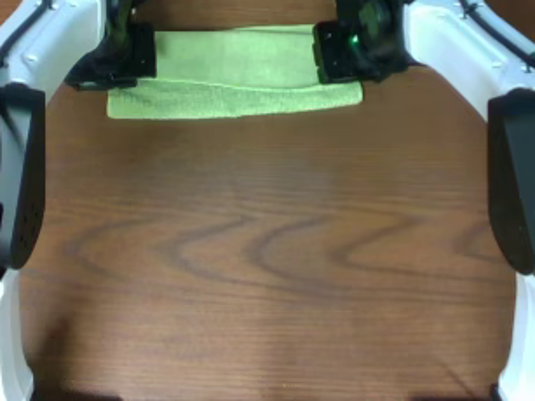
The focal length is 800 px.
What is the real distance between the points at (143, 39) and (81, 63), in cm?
7.3
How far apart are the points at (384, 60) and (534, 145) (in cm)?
32.8
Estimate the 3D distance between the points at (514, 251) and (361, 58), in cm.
33.2
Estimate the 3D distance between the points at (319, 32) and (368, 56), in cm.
6.7
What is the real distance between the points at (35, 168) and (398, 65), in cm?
47.7
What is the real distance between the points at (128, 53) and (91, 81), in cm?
5.6
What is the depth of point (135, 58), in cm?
86.6
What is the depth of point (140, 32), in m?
0.874
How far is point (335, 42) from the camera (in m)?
0.865
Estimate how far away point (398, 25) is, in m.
0.702
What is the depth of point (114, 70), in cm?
84.7
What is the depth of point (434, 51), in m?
0.658
